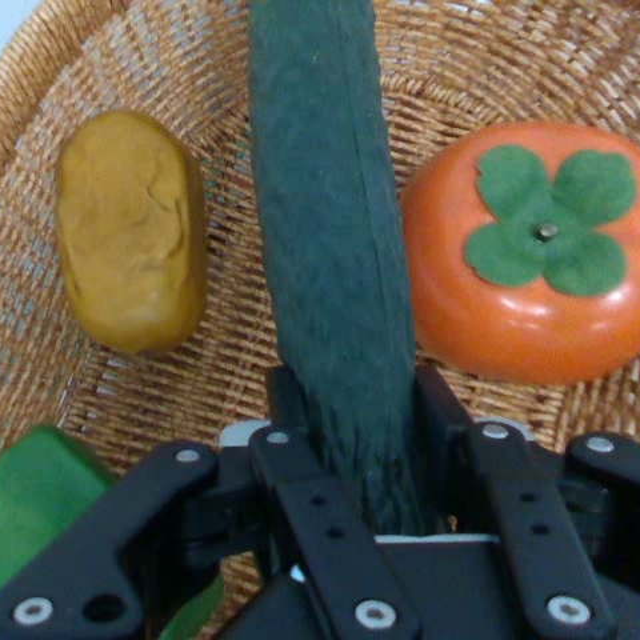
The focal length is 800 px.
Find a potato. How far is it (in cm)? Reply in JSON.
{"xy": [131, 226], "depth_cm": 27.1}
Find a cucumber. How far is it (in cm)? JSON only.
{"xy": [331, 226], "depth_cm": 16.9}
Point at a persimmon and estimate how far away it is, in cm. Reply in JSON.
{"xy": [531, 254], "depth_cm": 23.7}
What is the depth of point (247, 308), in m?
0.31
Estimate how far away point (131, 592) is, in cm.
9.9
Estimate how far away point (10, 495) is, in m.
0.24
